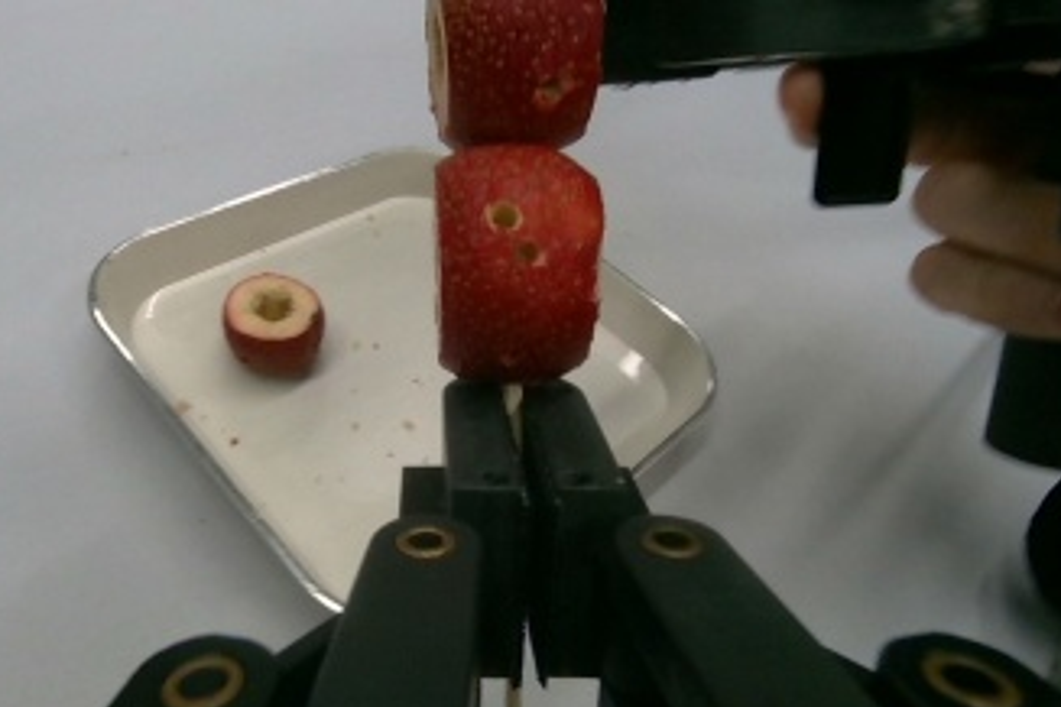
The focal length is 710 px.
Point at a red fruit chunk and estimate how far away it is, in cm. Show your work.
Position in the image: (517, 199)
Edge pixels: (519, 147), (519, 381)
Span in the image = 381 - 147 = 234 px
True span ~ 2.9 cm
Depth = focal length * true span / span in the image = 710 * 2.9 / 234 = 8.8 cm
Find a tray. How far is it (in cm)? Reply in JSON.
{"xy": [306, 445], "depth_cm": 19.5}
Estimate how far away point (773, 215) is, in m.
0.323
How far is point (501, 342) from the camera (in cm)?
8.8
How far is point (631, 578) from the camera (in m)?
0.064
